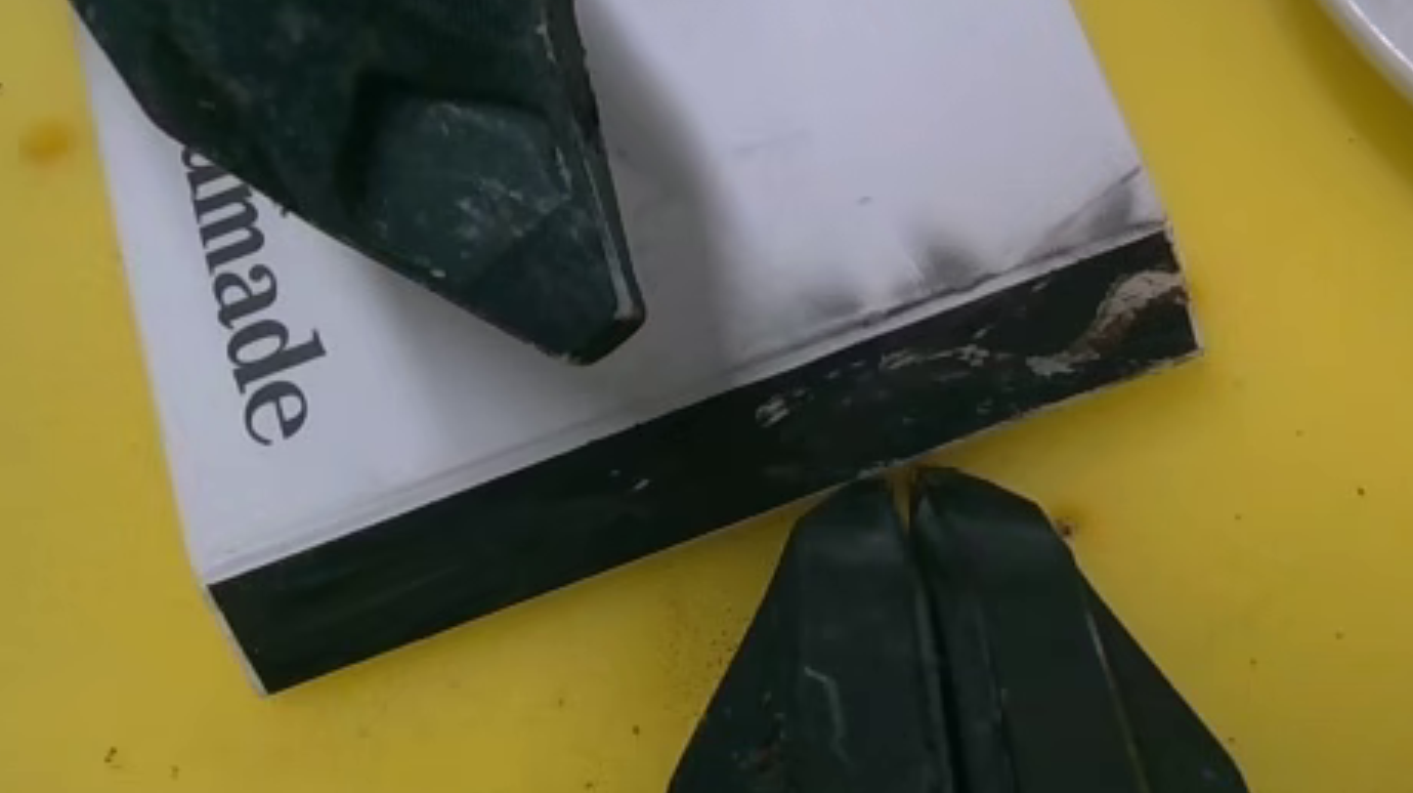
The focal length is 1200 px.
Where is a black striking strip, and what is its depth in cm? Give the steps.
Location: (1067, 333)
Edges: (240, 641), (1184, 289)
Size in the image = sqrt((1184 - 240)^2 + (641 - 289)^2) = 1007 px
Real size ≈ 8.6 cm
Depth = focal length * real size / size in the image = 1200 * 8.6 / 1007 = 10.2 cm
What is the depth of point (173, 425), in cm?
10.4
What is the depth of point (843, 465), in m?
0.10
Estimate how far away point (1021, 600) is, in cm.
7.6
